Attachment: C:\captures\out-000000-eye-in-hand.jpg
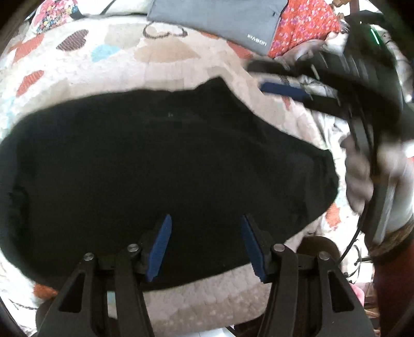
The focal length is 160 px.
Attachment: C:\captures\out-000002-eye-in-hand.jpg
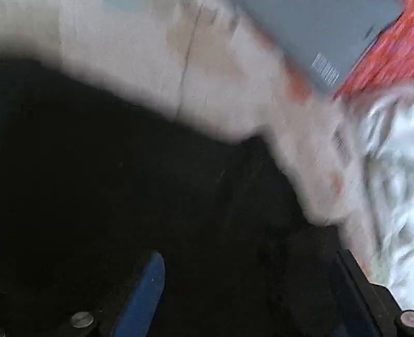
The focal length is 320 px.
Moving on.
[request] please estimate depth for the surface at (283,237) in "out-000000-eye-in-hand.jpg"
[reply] 18.5 cm.
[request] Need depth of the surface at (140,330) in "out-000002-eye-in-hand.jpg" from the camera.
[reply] 8.9 cm.
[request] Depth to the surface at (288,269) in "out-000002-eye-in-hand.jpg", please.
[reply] 26.0 cm.
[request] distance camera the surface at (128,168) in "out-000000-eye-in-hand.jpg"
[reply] 12.6 cm.
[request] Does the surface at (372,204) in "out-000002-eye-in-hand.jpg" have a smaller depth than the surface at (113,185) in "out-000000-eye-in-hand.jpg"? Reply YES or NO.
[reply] NO.
